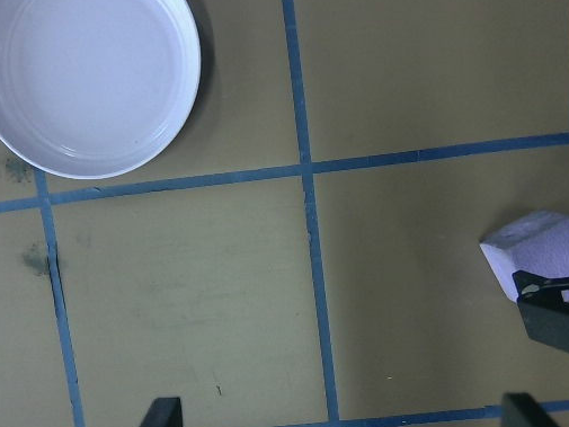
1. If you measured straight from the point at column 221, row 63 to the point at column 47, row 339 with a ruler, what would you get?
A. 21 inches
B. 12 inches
B
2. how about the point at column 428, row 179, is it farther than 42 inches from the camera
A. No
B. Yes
A
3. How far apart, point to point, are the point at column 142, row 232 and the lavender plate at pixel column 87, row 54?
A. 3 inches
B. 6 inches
B
